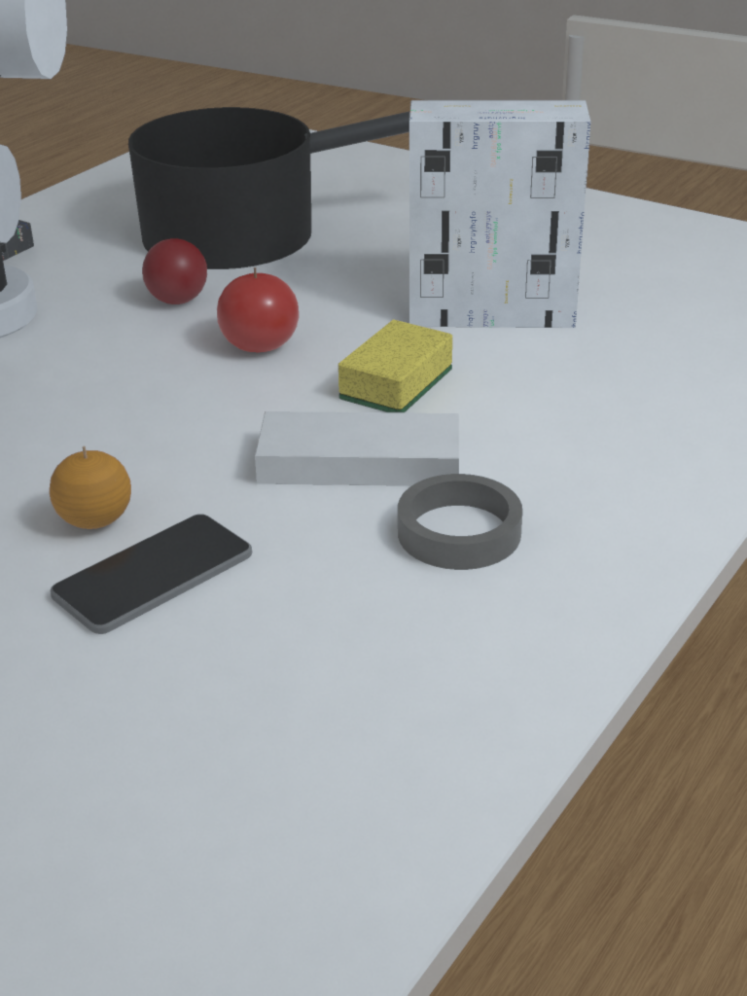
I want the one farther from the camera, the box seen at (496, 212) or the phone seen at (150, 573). the box
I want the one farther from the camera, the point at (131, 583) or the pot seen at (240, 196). the pot seen at (240, 196)
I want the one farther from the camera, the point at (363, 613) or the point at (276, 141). the point at (276, 141)
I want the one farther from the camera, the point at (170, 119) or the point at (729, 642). the point at (729, 642)
